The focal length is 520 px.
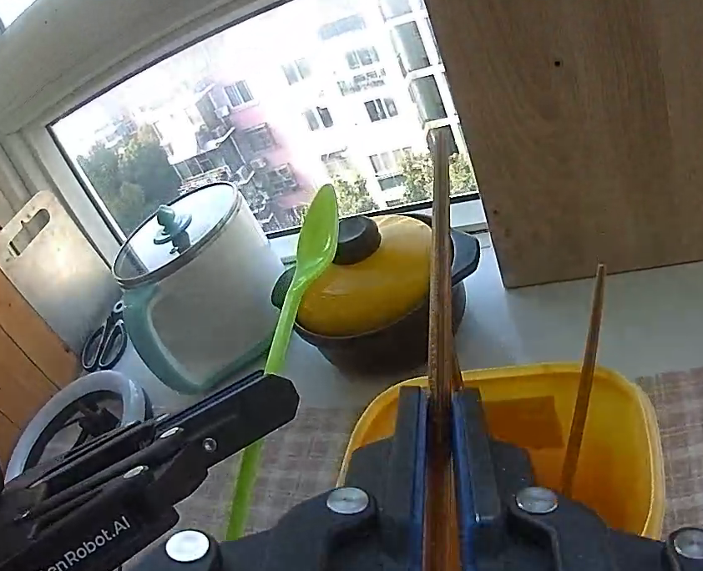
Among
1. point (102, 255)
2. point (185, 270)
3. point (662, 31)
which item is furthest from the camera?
point (102, 255)

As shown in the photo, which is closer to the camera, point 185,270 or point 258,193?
point 185,270

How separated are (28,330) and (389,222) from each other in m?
0.546

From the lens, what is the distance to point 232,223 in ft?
1.653

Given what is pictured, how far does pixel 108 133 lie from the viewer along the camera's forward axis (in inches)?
26.01

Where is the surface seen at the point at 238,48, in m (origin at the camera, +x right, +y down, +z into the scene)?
(-0.137, -0.268, 0.536)

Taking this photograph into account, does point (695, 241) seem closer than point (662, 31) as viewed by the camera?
No

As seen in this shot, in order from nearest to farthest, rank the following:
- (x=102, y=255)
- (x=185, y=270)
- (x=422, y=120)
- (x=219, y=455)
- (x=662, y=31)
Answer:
(x=219, y=455)
(x=662, y=31)
(x=185, y=270)
(x=422, y=120)
(x=102, y=255)

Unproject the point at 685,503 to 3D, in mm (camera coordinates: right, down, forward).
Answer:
(210, 147, 260)

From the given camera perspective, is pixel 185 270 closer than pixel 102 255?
Yes

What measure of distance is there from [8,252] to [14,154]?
146mm

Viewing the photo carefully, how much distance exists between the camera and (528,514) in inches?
2.93

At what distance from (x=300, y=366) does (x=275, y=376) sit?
343 mm

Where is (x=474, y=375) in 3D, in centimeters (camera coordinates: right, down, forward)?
(6.1, 4.5, 24.9)

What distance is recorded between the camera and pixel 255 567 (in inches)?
2.88

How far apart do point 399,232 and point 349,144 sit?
0.190 m

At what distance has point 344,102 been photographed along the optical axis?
21.84 inches

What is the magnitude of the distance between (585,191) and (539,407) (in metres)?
0.233

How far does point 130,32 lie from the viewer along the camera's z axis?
0.469 meters

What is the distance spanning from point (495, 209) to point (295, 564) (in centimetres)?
41.1

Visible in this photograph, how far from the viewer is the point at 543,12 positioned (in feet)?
1.070

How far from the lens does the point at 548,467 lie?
277 millimetres

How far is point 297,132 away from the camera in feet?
1.952
